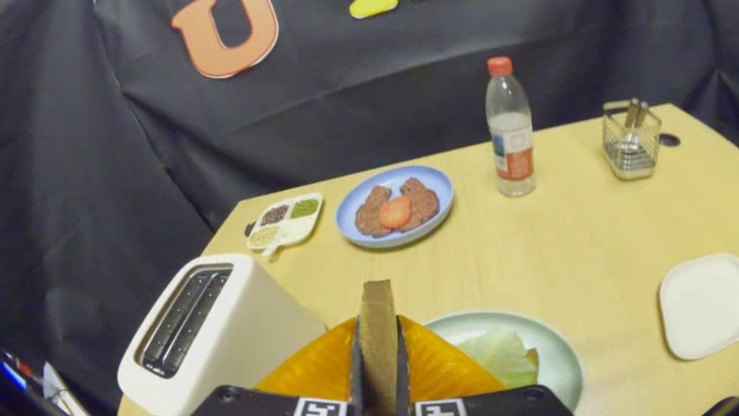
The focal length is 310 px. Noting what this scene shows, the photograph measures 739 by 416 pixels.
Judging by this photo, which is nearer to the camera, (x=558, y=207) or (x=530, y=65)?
(x=558, y=207)

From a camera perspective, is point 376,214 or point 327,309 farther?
point 376,214

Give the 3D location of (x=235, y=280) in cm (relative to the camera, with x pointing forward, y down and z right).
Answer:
(23.8, 7.2, -11.4)

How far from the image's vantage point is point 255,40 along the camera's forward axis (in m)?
0.627

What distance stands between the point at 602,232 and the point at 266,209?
64.8 centimetres

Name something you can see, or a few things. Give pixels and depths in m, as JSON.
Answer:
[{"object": "round pale-green plate", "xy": [562, 369], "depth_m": 0.196}, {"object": "desk", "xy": [585, 236], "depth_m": 0.329}]

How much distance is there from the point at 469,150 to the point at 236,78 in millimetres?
621

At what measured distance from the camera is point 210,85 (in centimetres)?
69.7

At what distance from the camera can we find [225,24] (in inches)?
23.53

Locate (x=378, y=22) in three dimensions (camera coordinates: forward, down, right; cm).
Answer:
(58.4, -48.7, 1.4)

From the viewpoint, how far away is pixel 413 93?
0.678 m

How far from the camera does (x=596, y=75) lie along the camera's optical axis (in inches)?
21.55

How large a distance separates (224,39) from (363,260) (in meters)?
0.720

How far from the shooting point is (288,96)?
712 millimetres

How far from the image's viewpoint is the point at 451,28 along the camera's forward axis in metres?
0.567

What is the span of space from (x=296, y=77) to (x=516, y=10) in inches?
22.52

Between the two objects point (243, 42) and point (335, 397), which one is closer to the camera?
point (335, 397)

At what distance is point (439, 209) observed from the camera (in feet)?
1.561
